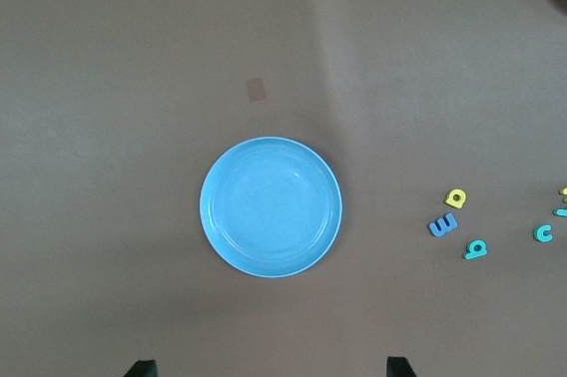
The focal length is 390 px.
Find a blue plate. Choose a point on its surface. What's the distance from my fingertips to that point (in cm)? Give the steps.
Where the fingertips would meet: pixel (274, 365), depth ≈ 16.4 cm
Blue plate: pixel (271, 205), depth ≈ 55.7 cm
Ahead = object depth - fingertip depth = 55.7 - 16.4 = 39.3 cm
Right of the fingertips ≈ -2.9 cm
Down from the fingertips ≈ -8.2 cm
Total distance = √(ahead² + right² + down²) = √(39.3² + (-2.9)² + (-8.2)²) = 40.3 cm
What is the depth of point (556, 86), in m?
0.530
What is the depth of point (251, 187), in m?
0.552
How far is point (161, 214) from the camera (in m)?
0.564
